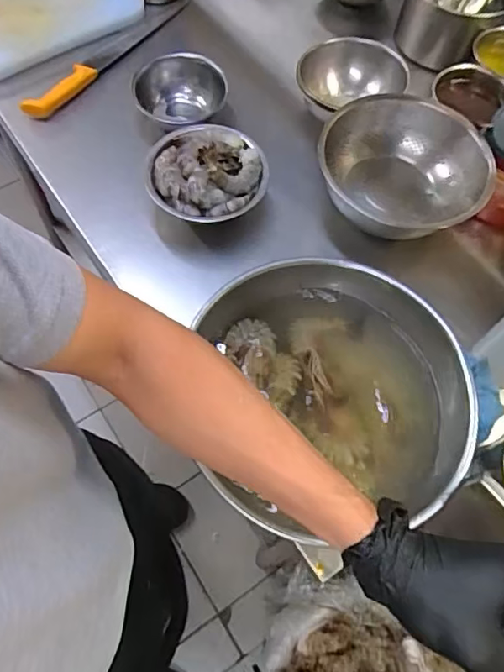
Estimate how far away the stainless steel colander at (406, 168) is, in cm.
76.9
